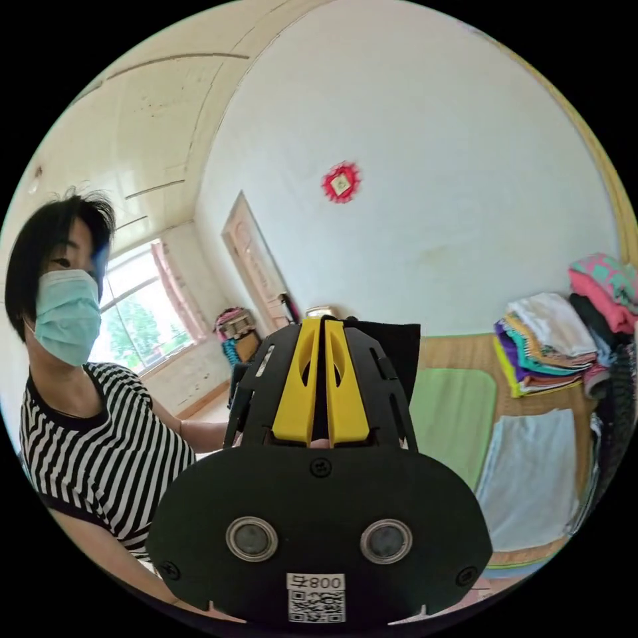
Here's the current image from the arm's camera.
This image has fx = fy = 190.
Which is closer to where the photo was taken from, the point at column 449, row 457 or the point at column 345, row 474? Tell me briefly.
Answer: The point at column 345, row 474, it seems.
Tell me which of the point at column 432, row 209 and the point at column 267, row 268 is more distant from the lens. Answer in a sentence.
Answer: The point at column 267, row 268 is deeper.
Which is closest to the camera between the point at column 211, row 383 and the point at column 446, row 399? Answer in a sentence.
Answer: The point at column 446, row 399 is in front.
